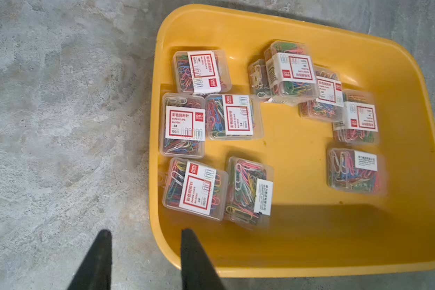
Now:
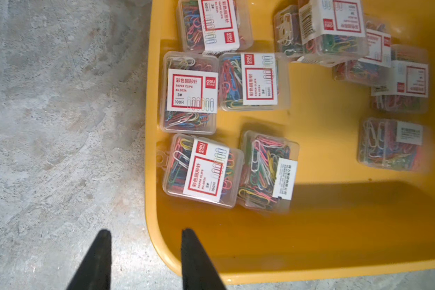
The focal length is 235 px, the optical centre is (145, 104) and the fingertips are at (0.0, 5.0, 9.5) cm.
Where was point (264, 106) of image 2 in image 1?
[242, 136]
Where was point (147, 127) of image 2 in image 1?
[150, 152]
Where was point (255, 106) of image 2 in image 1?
[235, 136]
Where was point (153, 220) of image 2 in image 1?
[155, 228]
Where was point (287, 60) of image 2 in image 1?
[259, 100]
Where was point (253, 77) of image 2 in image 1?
[233, 113]
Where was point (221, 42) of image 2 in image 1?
[206, 86]
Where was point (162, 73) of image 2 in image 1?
[161, 109]
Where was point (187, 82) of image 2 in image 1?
[181, 116]
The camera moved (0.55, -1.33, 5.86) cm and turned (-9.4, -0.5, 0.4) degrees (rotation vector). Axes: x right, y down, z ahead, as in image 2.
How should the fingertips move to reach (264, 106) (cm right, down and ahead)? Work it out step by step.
In image 1: (242, 136)
Lens distortion: small
Corrected for the turn = (242, 136) rotated by (9.4, 0.5, -0.4) degrees = (244, 97)
Disparity in x = 244 - 264 = -20 px
Pixels from centre = 244 - 145 = 99 px
Depth = (focal length * move right - pixels from centre * move ahead) / disparity = (235 * 0.55 - 99 * 5.86) / (-20) = (129.25 - 580.14) / (-20) = -450.89 / (-20) = 22.5 cm
Right of the camera = (x - centre x) * depth / focal length = (264 - 145) * 22.5 / 235 = 11.4 cm
Down from the camera = (y - centre y) * depth / focal length = (106 - 104) * 22.5 / 235 = 0.2 cm
Offset = (right, down, depth) - fingertips = (11.4, 0.2, 22.5) - (0.0, 5.0, 9.5) = (11.4, -4.8, 13.0) cm
Between the fingers? no
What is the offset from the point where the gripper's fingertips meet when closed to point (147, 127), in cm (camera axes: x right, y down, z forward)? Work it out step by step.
In image 1: (150, 152)
Lens distortion: small, but non-square pixels can throw off triangulation
Depth by eye: about 15.9 cm
Right of the camera: about 0.1 cm
Down from the camera: about 1.4 cm
Offset = (right, down, depth) - fingertips = (0.1, 1.4, 15.9) - (0.0, 5.0, 9.5) = (0.1, -3.6, 6.4) cm
Between the fingers? no
